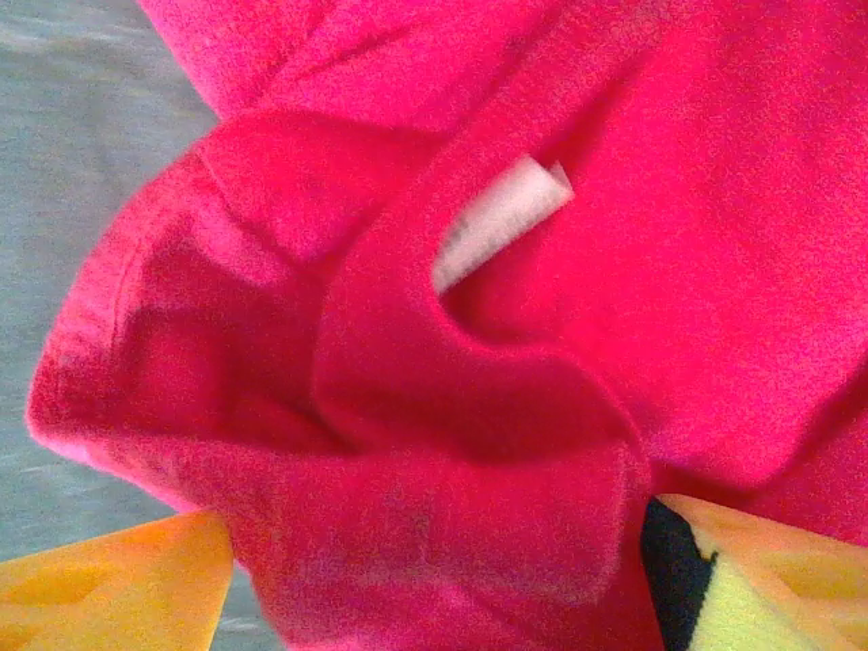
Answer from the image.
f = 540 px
Question: Is moving up or moving down in the wrist cam view what aims the gripper at the small white tag at [495, 224]? Reply in plain English.
Answer: Up, in its own frame.

Question: Exercise: find the lateral displacement from the fingertips to the small white tag at [495, 224]. Reply in plain English.
Answer: For the small white tag at [495, 224]: 0.011 meters right.

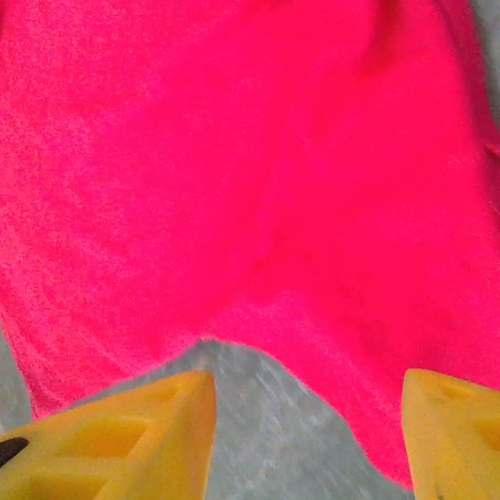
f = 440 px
Question: Exercise: find the lateral displacement from the fingertips to the shirt at [222, 160]. Reply in plain English.
Answer: For the shirt at [222, 160]: 0.049 meters left.

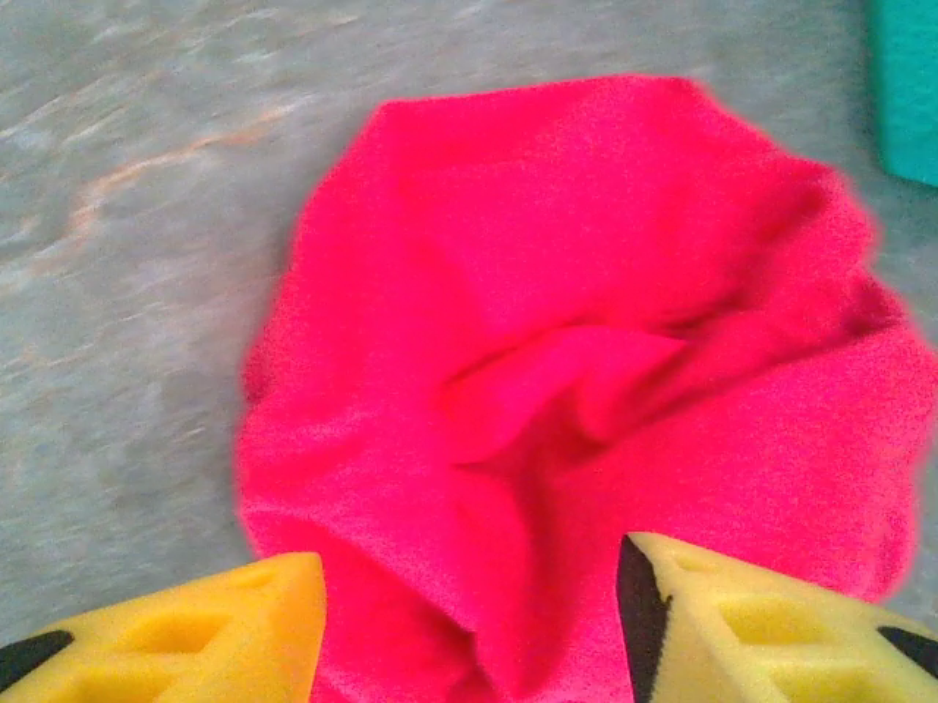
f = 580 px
Question: Exercise: find the lateral displacement from the fingertips to the basket at [909, 88]. Reply in plain English.
Answer: For the basket at [909, 88]: 0.279 meters right.

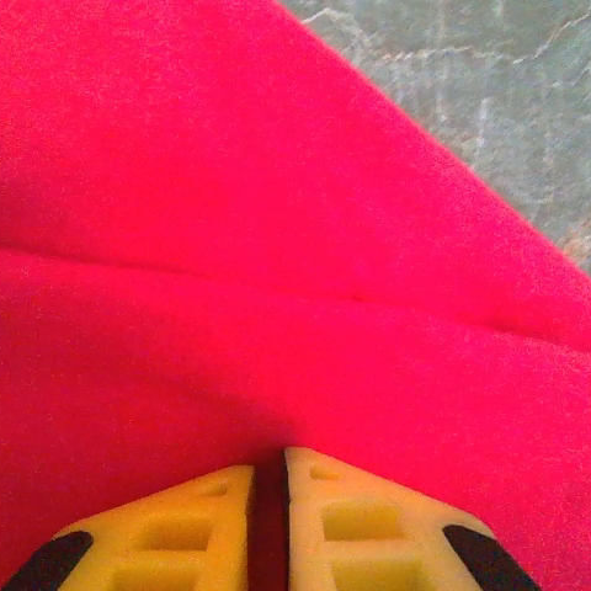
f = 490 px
Question: Exercise: find the lateral displacement from the fingertips to the inside-out t-shirt at [181, 246]. Reply in plain English.
Answer: For the inside-out t-shirt at [181, 246]: 0.014 meters left.

